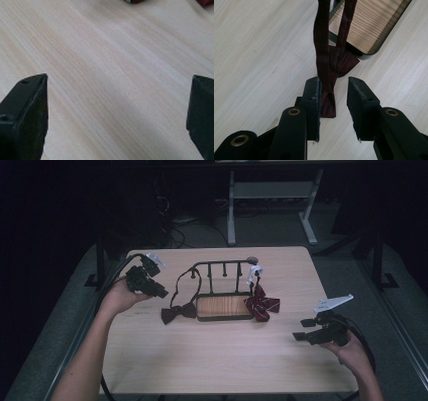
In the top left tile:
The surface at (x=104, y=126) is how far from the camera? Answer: From where the picture was taken, the surface at (x=104, y=126) is about 17.0 cm away.
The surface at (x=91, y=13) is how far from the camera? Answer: From where the picture was taken, the surface at (x=91, y=13) is about 20.3 cm away.
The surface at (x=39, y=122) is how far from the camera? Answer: From where the picture was taken, the surface at (x=39, y=122) is about 8.6 cm away.
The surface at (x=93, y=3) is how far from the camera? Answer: From where the picture was taken, the surface at (x=93, y=3) is about 20.6 cm away.
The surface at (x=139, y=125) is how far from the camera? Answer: From where the picture was taken, the surface at (x=139, y=125) is about 16.8 cm away.
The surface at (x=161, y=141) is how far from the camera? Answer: From where the picture was taken, the surface at (x=161, y=141) is about 16.3 cm away.
